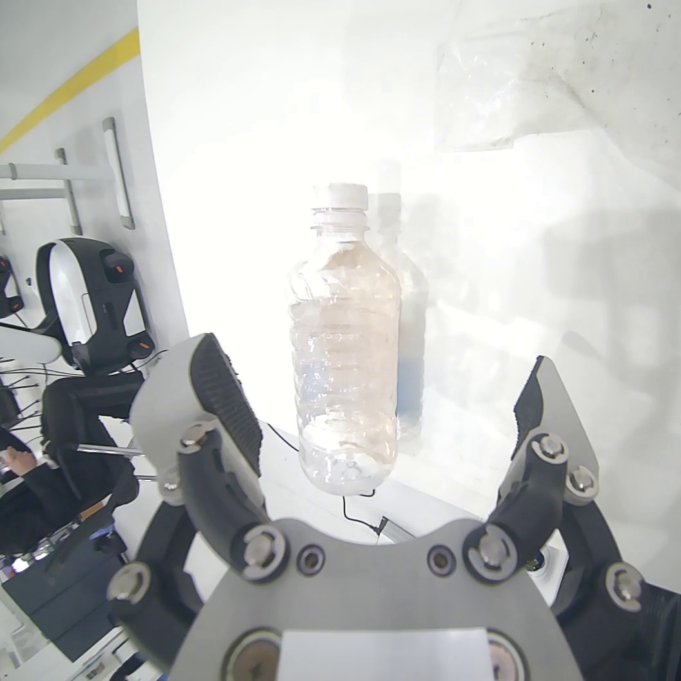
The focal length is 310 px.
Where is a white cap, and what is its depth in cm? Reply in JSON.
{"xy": [338, 195], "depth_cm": 14.6}
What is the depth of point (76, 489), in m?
1.176
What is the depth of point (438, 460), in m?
0.220
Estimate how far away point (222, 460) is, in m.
0.079
